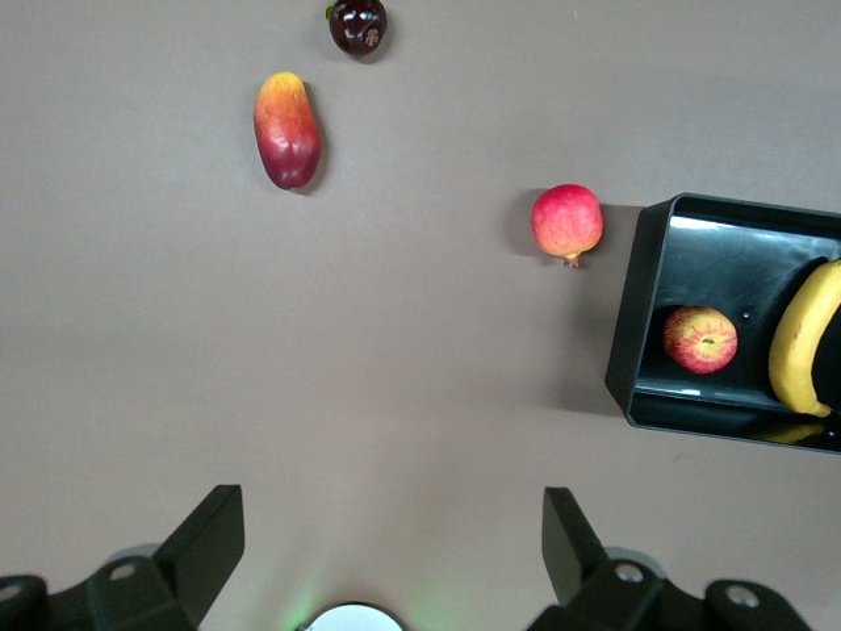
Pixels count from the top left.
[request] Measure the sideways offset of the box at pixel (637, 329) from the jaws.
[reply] Right by 23.3 cm.
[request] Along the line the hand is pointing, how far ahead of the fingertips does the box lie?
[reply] Approximately 37.2 cm.
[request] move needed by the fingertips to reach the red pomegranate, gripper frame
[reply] Right by 15.7 cm, up by 13.1 cm, forward by 37.1 cm.
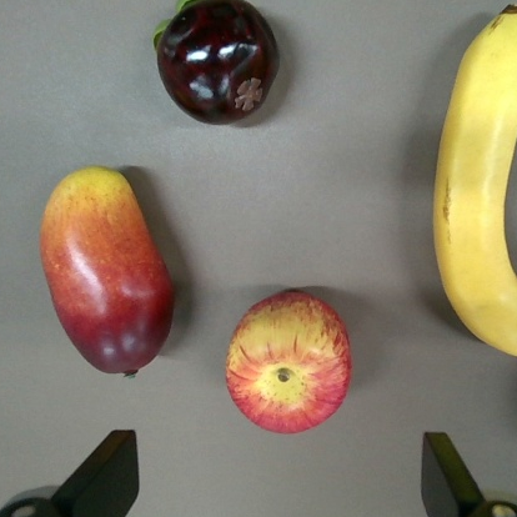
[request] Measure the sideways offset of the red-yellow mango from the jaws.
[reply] Left by 9.9 cm.
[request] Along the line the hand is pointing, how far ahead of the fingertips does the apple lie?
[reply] Approximately 8.5 cm.
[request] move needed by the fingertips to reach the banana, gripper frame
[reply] Right by 9.7 cm, up by 9.5 cm, forward by 8.6 cm.
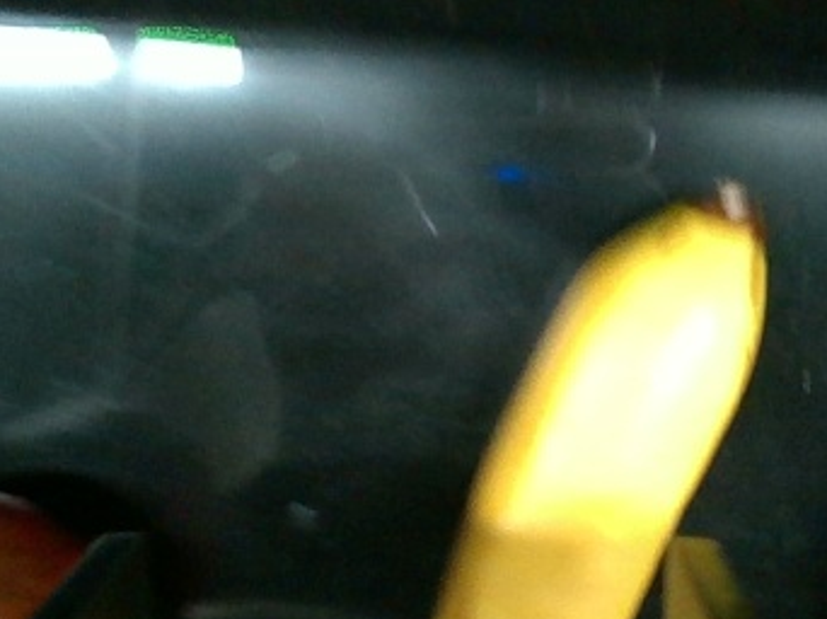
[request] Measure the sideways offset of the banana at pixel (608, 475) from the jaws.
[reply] Right by 3.5 cm.
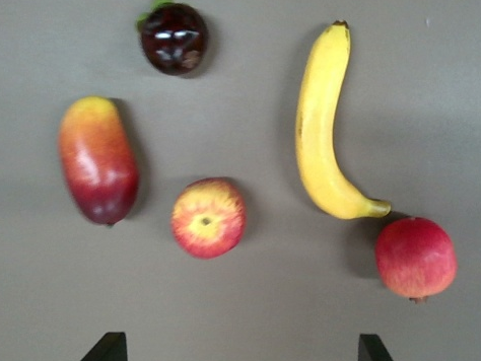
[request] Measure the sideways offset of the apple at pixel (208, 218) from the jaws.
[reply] Left by 4.3 cm.
